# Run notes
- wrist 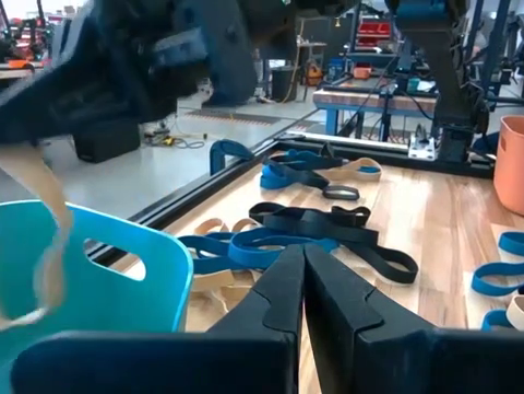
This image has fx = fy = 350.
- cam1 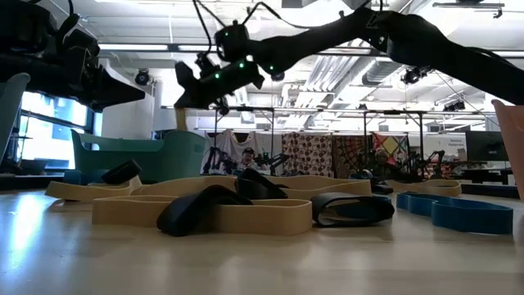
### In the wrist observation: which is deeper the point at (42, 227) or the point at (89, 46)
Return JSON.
{"value": "point at (42, 227)"}

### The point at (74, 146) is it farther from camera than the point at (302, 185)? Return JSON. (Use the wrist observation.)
{"value": true}

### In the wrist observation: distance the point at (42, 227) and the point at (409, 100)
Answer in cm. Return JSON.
{"value_cm": 171.1}

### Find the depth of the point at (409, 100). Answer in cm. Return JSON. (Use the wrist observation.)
{"value_cm": 166.1}

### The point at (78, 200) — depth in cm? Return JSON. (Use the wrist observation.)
{"value_cm": 278.3}

